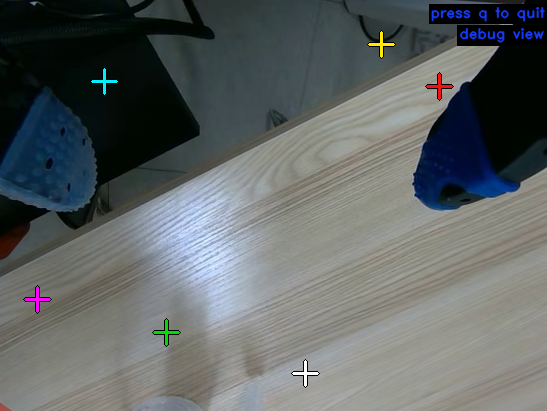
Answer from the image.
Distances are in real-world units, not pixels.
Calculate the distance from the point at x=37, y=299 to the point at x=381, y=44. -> About 910 mm, straight-line.
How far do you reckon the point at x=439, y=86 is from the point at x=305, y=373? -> Straight line: 277 mm.
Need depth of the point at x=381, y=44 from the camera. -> It's roughly 960 mm from the lens.
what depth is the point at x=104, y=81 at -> Looks like 450 mm.
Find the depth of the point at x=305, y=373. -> It's about 381 mm away.
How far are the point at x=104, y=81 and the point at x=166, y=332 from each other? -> Close to 284 mm.
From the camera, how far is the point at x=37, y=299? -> It's about 300 mm away.
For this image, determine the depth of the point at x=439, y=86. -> It's about 266 mm away.
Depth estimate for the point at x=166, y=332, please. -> Depth: 332 mm.
